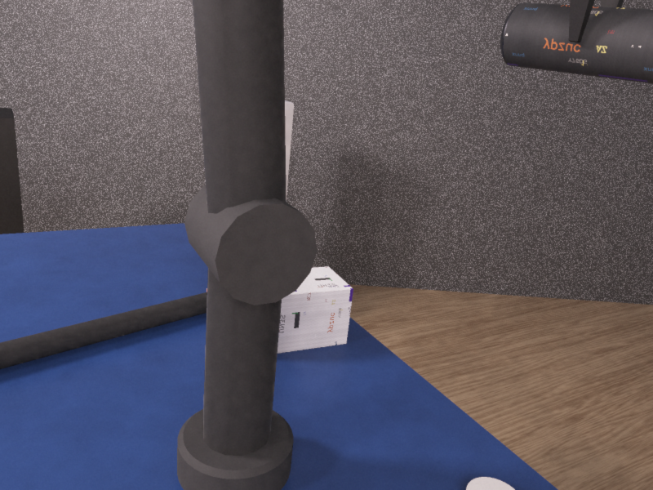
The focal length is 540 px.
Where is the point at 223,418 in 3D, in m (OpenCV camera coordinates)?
(-0.073, 0.123, 0.380)

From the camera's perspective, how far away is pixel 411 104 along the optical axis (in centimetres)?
284.8

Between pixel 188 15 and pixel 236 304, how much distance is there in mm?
2632

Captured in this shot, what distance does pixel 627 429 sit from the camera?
6.896 ft

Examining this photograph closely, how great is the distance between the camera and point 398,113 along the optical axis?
286.0cm

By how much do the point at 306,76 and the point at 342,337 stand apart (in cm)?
235.5

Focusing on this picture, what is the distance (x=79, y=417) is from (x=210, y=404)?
155mm

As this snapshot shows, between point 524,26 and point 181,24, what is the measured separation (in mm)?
2523

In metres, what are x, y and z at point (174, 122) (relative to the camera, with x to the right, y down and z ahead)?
(-0.791, -0.638, 2.795)

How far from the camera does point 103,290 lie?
2.285 ft

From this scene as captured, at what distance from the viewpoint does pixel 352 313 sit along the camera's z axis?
110.88 inches

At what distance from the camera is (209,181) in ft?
1.09

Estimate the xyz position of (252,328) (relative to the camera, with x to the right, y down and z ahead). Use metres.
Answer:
(-0.049, 0.056, 0.358)

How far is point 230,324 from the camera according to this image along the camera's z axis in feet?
1.16

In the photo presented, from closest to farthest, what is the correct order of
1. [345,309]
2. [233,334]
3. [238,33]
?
[238,33] < [233,334] < [345,309]

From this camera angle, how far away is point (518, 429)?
2031 millimetres

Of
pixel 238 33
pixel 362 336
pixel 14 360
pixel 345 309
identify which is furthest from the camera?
pixel 362 336

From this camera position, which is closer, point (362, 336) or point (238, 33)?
point (238, 33)

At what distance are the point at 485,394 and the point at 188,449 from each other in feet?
6.71

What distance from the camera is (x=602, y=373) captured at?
249.1 centimetres

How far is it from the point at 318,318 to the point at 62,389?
0.26 metres

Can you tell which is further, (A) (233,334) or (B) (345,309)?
(B) (345,309)
